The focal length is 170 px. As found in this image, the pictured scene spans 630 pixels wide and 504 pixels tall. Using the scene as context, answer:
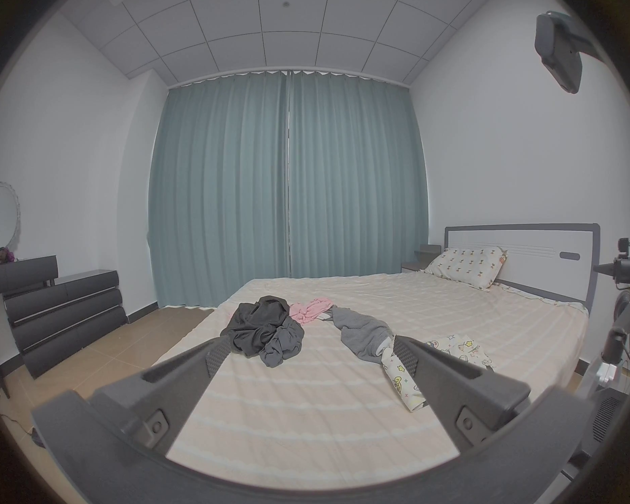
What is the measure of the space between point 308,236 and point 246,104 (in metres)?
1.703

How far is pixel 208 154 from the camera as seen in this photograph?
1578mm

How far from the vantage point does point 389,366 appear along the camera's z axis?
1.202 ft

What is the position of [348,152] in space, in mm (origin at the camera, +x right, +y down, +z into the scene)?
(367, -1083, 1747)

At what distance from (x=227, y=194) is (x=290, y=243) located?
2.757 feet

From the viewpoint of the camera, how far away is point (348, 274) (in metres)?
1.872

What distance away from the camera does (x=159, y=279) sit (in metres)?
1.599

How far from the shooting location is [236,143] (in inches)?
63.17

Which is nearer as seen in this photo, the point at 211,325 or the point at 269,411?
the point at 269,411

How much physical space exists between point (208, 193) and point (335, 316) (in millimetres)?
1771

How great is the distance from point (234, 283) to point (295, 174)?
4.273 feet

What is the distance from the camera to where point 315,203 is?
1.763m

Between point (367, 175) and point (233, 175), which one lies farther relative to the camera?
point (367, 175)

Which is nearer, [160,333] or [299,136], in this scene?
[160,333]

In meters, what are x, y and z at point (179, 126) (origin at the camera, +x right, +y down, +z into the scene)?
(-1.611, -1.511, 1.470)

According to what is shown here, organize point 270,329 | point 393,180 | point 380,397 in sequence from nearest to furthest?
point 380,397, point 270,329, point 393,180

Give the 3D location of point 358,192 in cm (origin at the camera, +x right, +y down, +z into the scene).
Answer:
(46.3, -63.4, 180.5)

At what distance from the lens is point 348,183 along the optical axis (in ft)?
5.853

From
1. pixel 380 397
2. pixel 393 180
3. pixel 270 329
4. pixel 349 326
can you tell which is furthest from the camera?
pixel 393 180

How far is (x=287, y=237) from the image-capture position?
5.719 feet

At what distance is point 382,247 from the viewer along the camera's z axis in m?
1.903

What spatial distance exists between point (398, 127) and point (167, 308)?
3.506 metres

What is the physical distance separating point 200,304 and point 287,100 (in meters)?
2.522
